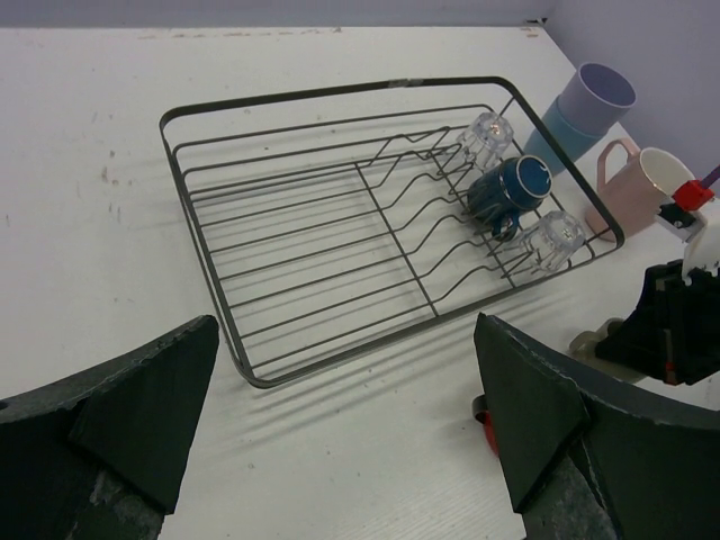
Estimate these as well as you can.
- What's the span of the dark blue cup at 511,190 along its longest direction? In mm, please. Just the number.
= 94
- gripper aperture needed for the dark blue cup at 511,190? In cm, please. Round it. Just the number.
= 6
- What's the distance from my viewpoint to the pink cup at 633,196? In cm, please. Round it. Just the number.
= 54
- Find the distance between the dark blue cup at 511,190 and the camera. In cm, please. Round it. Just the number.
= 47
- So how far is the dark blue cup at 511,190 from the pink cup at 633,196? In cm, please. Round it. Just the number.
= 19
